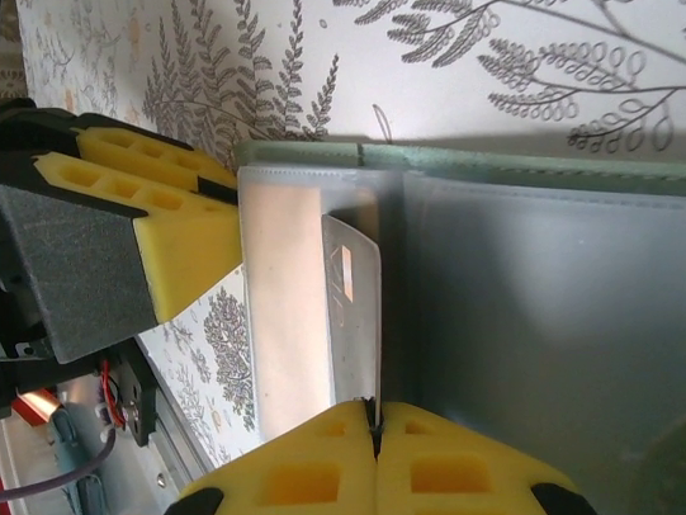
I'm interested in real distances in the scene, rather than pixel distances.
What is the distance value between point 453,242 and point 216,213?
79mm

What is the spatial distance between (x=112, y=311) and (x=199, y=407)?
0.139 metres

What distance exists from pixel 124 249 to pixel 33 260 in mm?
24

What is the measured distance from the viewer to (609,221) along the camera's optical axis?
7.7 centimetres

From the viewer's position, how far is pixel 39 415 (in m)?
0.709

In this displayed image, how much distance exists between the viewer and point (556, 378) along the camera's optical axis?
0.087 m

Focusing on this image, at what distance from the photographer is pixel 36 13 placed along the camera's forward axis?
40.4 centimetres

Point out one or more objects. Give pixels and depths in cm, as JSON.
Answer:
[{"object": "flat sage-green folding card holder", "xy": [557, 291], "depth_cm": 8.4}]

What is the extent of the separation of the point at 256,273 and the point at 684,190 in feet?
0.381

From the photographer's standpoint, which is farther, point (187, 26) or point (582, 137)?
point (187, 26)

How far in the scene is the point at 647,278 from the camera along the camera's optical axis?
0.074 meters

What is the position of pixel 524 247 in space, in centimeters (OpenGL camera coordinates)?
(3.3, 0.2, -8.7)

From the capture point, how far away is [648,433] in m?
0.077

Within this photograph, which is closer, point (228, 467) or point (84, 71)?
point (228, 467)

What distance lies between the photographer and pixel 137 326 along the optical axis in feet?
0.493

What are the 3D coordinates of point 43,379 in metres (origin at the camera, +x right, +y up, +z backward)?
(-0.211, -0.086, -0.363)

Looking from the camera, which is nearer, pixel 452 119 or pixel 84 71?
pixel 452 119

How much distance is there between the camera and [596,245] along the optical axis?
0.078 metres
